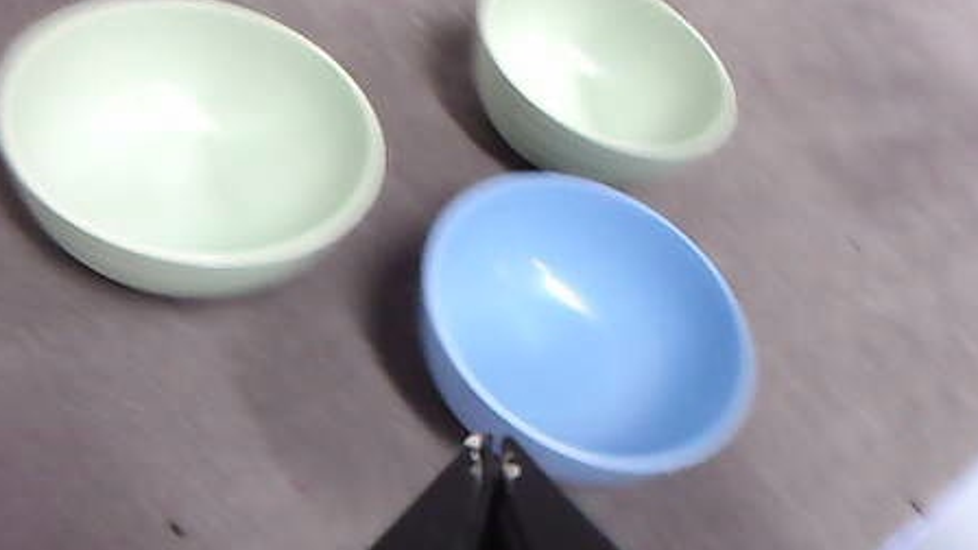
compared to the green bowl at 182,140, the blue bowl at 586,335 is more to the right in this shot.
The blue bowl at 586,335 is the target; the vertical direction the green bowl at 182,140 needs to travel in the image is down.
